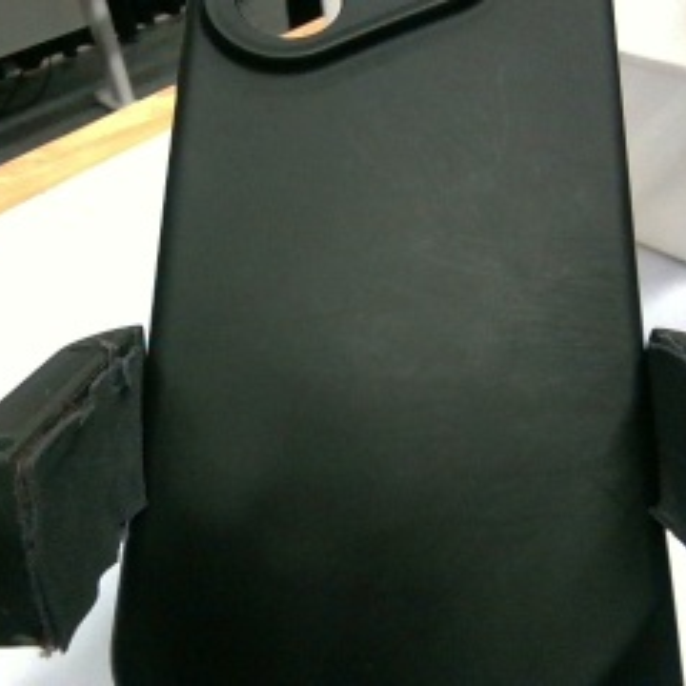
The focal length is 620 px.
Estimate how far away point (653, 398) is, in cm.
8.5
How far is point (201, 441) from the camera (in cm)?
8.1
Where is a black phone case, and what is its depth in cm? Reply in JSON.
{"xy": [395, 533], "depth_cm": 7.9}
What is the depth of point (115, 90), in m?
1.72
